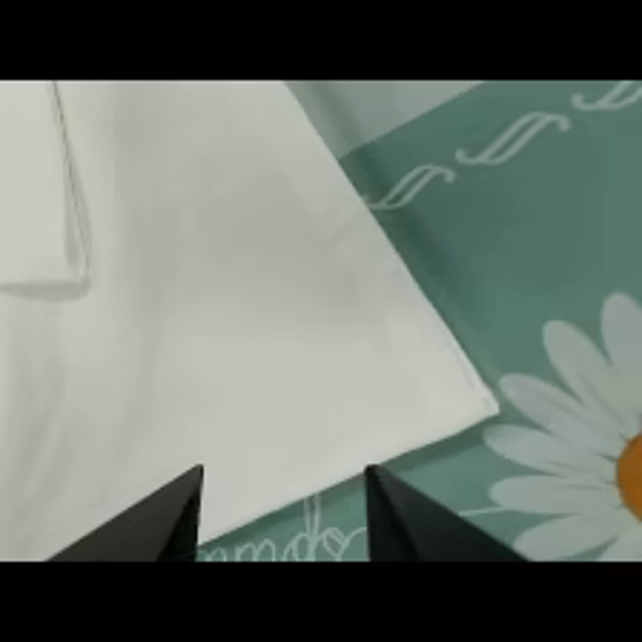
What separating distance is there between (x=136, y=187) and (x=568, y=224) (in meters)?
0.176

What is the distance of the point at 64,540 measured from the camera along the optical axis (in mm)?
384

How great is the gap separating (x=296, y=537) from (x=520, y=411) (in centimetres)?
11.9

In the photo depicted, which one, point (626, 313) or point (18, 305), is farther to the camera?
point (18, 305)

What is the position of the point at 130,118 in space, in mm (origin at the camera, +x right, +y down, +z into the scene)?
(-62, -100, 276)

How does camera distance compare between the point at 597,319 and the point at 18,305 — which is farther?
the point at 18,305

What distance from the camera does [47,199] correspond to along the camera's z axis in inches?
12.40

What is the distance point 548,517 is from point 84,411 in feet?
0.748

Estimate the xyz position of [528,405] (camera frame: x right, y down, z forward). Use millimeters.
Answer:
(85, 17, 223)

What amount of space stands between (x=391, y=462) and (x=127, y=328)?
139mm

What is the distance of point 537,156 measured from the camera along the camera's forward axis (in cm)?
20.1

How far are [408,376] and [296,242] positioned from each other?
0.067 metres

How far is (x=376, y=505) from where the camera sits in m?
0.182

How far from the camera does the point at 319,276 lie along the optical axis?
0.826 ft

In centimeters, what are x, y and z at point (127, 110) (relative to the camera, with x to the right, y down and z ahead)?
(-6.3, -10.3, 27.6)

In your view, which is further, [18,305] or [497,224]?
[18,305]

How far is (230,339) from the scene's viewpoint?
28.3 cm

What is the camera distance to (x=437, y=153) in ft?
0.709

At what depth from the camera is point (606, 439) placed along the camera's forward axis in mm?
214

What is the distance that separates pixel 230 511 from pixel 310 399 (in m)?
0.078

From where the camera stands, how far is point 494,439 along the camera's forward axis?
23.3 cm
